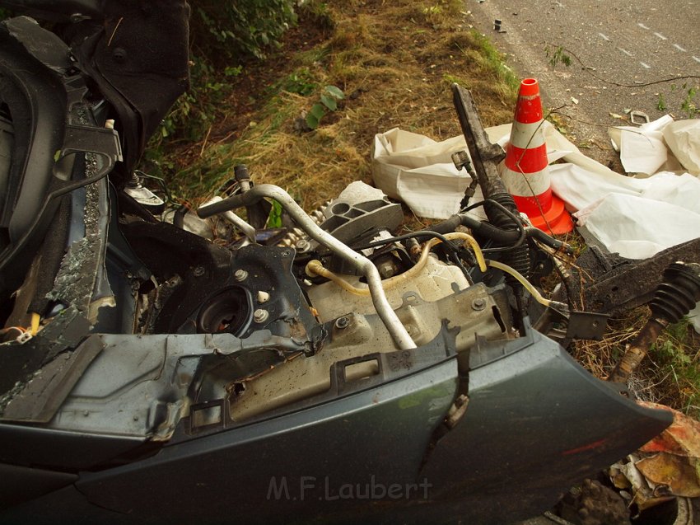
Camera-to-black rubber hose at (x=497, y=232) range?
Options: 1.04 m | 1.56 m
1.56 m
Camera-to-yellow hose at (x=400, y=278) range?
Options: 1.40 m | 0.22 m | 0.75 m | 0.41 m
1.40 m
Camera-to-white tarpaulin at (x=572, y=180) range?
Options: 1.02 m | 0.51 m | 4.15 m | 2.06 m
2.06 m
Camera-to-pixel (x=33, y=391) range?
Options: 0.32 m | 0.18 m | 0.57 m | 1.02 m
1.02 m
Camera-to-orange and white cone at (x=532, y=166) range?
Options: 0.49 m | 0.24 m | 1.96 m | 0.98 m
1.96 m
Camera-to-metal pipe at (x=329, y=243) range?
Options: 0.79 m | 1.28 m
1.28 m
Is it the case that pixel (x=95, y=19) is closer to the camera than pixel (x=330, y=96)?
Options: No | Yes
Yes
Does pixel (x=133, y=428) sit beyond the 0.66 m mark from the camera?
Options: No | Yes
Yes
